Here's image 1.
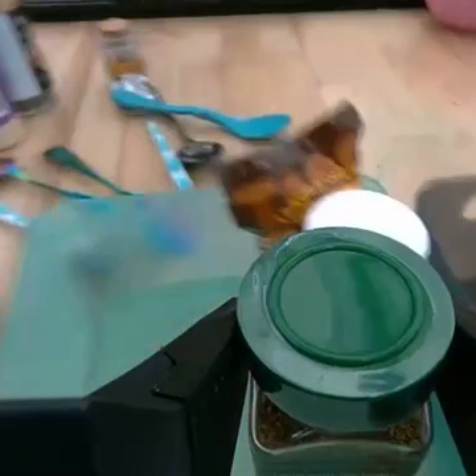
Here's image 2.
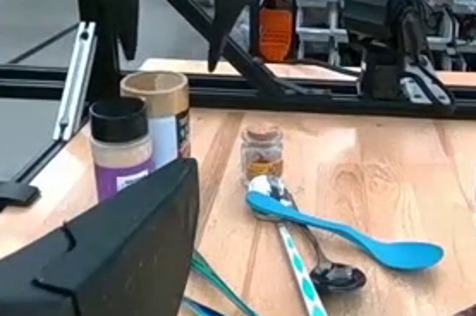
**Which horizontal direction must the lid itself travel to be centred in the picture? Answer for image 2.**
right

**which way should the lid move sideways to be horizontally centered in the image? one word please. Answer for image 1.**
left

